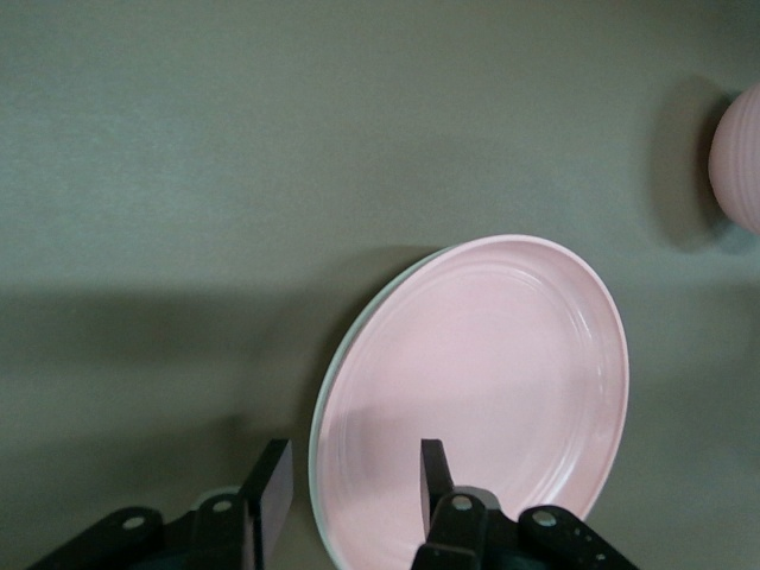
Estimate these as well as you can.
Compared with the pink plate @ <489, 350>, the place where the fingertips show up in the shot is lower.
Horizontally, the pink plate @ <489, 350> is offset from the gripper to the right.
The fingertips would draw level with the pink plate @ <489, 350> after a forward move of 3.7 inches.
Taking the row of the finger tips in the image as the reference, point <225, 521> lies below it.
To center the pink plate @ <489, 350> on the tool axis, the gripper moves 2.7 inches to the right and 0.8 inches up.
